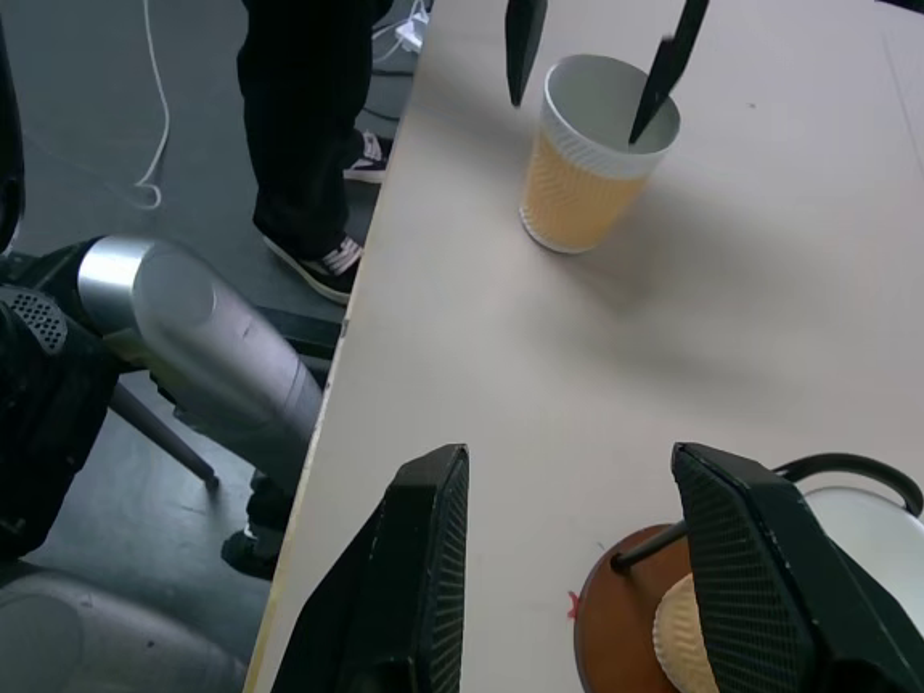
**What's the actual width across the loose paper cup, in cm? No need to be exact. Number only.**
6

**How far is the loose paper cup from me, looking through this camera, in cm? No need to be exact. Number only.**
30

